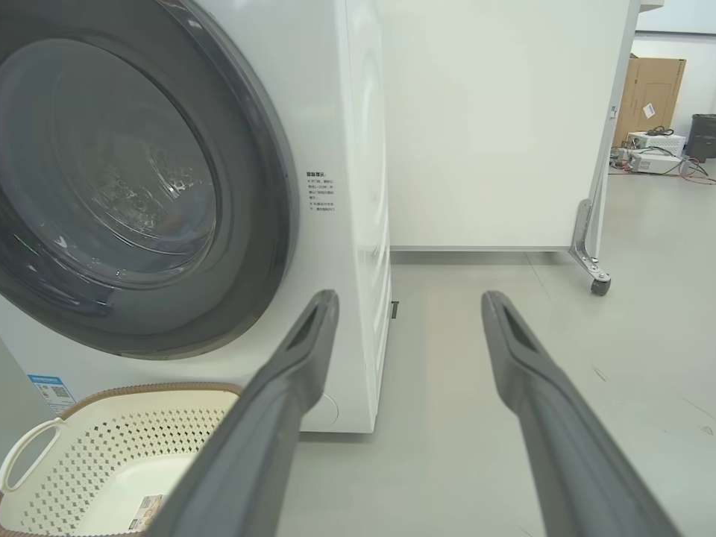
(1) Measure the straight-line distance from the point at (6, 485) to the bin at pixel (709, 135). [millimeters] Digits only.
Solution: 3137
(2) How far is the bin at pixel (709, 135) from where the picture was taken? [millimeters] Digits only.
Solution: 1949
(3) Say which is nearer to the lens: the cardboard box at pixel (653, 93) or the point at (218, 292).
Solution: point at (218, 292)
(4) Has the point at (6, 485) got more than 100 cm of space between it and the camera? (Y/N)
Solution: N
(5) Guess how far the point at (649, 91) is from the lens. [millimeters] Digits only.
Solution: 2051
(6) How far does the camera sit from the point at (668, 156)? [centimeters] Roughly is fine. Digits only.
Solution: 197
